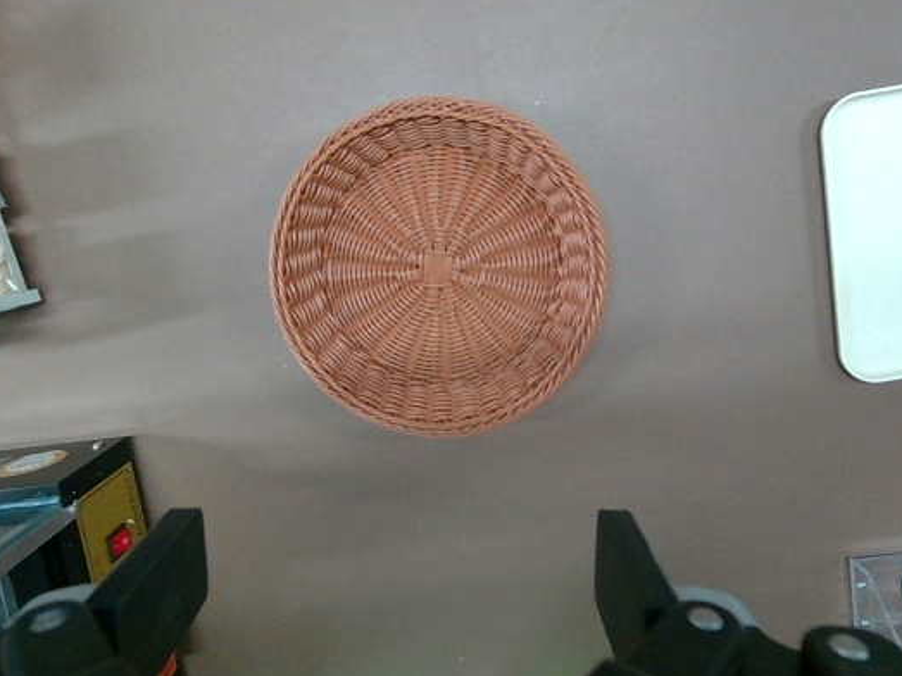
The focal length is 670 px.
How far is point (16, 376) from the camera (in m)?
0.666
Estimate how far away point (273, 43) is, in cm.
60.6
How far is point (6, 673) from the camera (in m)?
0.094
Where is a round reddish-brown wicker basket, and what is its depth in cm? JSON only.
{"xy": [442, 262], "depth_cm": 61.7}
